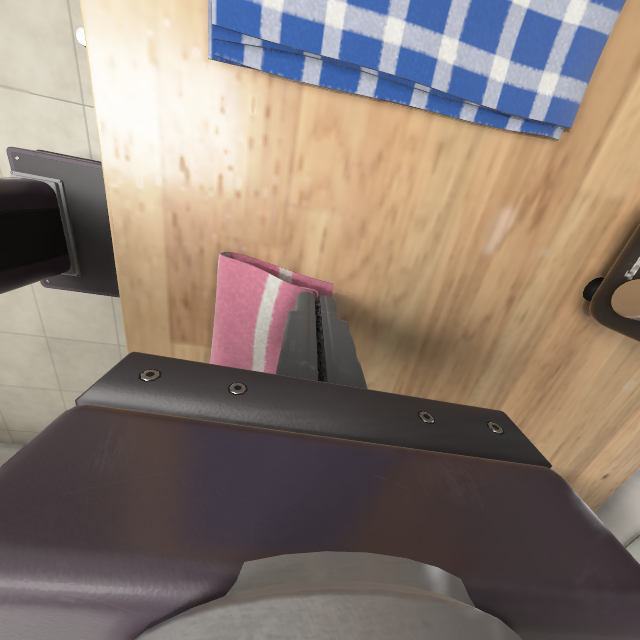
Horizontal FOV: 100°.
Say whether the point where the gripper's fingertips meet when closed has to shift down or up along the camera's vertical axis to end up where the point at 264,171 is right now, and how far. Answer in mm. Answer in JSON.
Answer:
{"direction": "up", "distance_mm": 93}

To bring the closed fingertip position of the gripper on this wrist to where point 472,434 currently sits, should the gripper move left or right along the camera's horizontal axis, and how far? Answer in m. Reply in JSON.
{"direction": "right", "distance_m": 0.045}

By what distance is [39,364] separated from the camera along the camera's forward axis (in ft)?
4.074

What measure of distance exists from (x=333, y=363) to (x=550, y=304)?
0.794 feet

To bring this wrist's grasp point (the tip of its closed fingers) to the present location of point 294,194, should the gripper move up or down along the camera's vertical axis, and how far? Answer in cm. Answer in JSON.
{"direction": "up", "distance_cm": 8.1}

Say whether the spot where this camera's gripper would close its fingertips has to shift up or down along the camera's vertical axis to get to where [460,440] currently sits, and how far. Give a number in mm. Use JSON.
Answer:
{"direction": "down", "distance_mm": 37}

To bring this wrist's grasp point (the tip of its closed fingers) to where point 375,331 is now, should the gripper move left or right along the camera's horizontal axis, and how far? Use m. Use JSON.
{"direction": "right", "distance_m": 0.054}

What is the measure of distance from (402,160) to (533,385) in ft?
0.858

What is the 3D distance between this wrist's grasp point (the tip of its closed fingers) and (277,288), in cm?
3.0

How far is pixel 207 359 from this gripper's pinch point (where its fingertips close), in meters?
0.119

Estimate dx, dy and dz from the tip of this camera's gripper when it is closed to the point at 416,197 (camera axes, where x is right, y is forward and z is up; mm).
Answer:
(74, 8, 82)

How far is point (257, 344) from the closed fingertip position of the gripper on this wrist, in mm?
63

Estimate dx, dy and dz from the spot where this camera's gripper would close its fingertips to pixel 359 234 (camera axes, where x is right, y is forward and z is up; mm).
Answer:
(34, 17, 58)

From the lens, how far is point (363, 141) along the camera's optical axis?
177 mm

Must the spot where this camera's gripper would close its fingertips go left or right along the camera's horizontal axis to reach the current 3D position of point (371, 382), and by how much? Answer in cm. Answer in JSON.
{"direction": "right", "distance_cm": 5.5}

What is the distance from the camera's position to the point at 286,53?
0.153 meters

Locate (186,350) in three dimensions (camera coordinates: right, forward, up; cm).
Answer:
(-11.7, 23.5, -2.7)

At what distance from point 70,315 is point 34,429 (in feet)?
2.518

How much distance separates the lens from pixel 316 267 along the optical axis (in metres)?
0.211

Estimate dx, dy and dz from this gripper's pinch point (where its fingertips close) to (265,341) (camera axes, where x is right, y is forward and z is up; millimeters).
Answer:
(-40, 32, -24)
